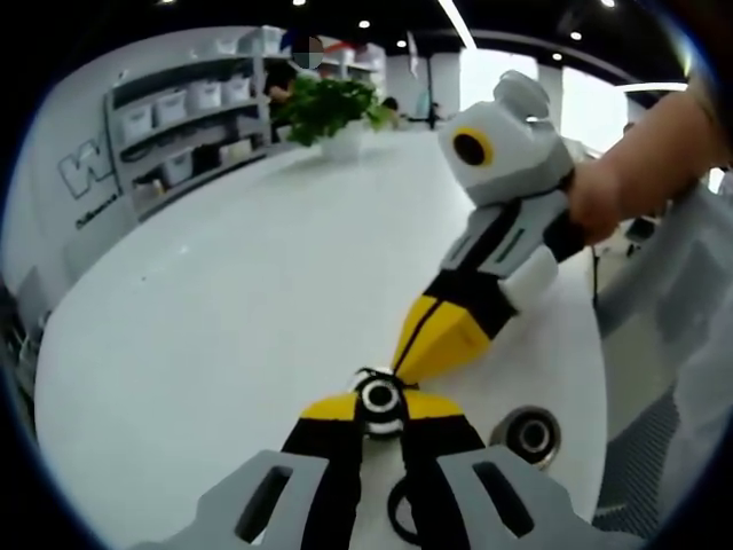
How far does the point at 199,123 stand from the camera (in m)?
1.39

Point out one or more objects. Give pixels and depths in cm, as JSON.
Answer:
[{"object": "small metal wheel", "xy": [378, 397], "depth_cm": 12.1}]

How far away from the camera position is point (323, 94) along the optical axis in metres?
0.53

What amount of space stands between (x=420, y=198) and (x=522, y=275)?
32.2 cm

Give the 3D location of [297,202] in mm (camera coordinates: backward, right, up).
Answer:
(-421, -145, 149)

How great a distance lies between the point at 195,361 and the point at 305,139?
678 millimetres

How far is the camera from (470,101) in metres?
3.45

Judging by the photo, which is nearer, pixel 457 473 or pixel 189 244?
pixel 457 473

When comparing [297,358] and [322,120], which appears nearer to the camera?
[297,358]

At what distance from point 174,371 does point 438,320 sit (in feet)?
0.72

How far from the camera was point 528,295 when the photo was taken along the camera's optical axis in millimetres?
92

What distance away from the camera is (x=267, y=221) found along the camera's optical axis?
1.197ft

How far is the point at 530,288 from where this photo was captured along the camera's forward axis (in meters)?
0.09

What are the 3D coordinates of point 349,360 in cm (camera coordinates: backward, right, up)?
(-16.3, -1.8, -5.4)

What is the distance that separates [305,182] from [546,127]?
53.1cm

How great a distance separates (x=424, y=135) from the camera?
46.28 inches

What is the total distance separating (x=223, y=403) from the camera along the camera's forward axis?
13.4cm

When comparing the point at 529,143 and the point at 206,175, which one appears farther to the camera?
the point at 206,175
